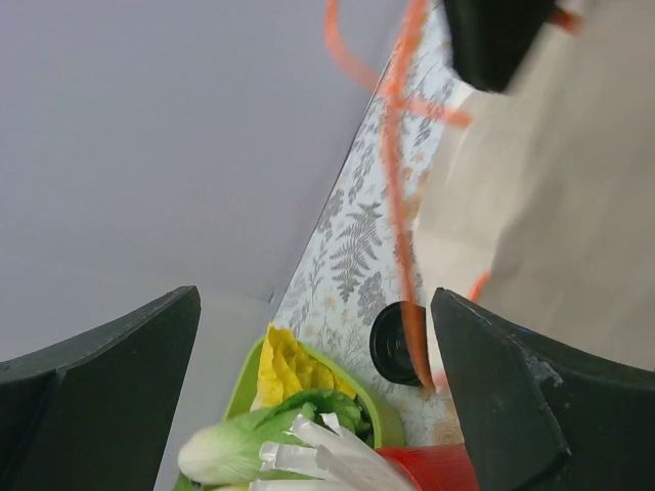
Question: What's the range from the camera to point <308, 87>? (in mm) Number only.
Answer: 640

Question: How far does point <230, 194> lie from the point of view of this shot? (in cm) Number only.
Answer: 62.5

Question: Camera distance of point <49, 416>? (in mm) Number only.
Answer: 68

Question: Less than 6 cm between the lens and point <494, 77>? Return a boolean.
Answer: false

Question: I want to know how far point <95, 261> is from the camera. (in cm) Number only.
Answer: 54.9

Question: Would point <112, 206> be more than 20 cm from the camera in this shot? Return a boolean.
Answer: true

